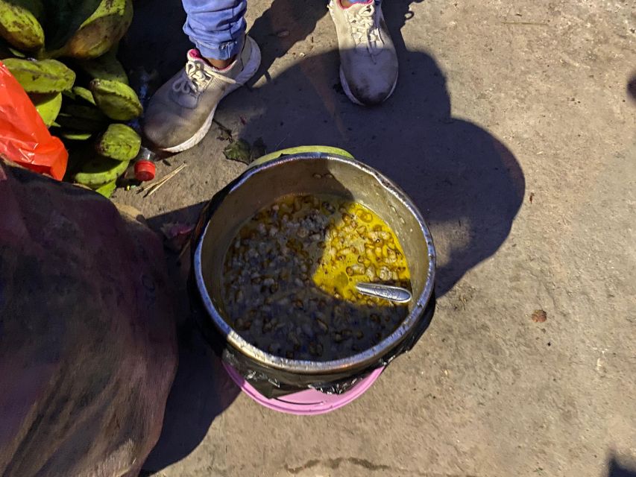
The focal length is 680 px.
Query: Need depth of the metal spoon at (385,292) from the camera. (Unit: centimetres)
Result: I'd estimate 93.2 centimetres.
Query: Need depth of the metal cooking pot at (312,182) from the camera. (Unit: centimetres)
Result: I'd estimate 101.0 centimetres.
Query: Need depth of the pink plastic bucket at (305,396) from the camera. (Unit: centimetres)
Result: I'd estimate 102.5 centimetres.
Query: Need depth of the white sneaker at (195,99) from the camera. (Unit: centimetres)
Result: I'd estimate 116.8 centimetres.
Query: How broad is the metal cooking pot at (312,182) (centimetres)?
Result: 31.3 centimetres
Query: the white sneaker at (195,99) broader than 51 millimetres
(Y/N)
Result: Y
